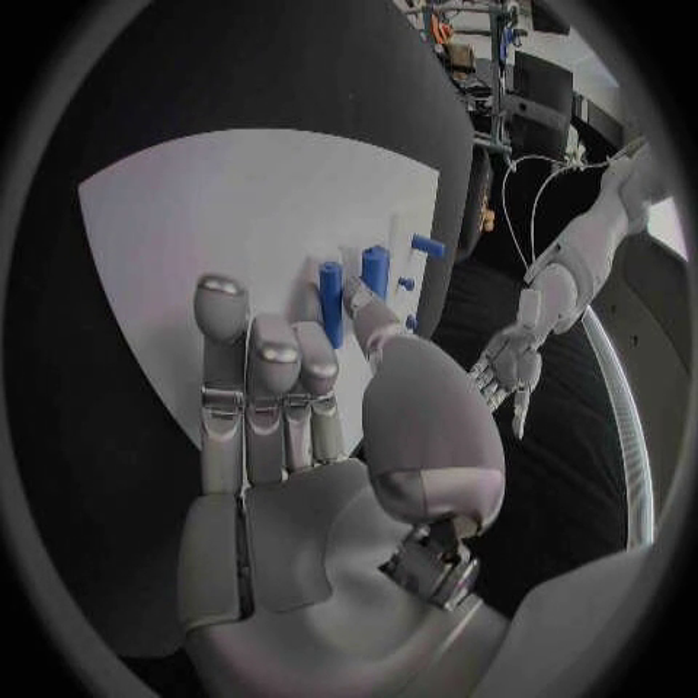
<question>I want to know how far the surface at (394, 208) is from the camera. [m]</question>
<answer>About 0.186 m</answer>
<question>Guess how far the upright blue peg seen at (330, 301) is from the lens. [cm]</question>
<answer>About 13.3 cm</answer>
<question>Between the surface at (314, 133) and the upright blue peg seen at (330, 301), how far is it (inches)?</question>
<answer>About 3.7 in</answer>
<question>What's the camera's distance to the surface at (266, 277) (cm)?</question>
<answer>About 11.0 cm</answer>
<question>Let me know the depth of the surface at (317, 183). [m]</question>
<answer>About 0.111 m</answer>
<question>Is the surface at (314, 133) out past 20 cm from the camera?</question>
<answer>No</answer>
